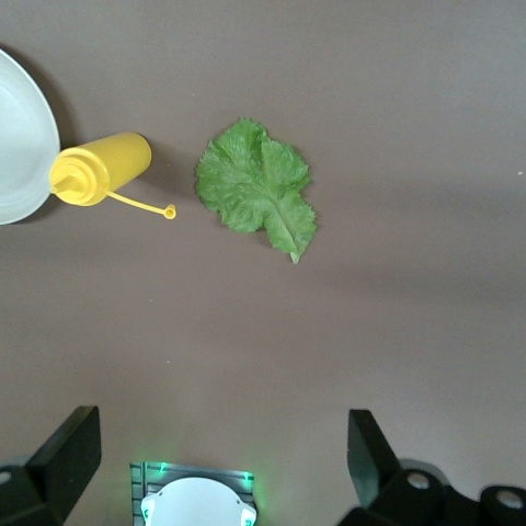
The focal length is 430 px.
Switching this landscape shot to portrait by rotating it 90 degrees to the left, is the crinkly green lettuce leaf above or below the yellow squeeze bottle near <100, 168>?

above

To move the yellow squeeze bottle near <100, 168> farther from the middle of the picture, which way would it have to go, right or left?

left

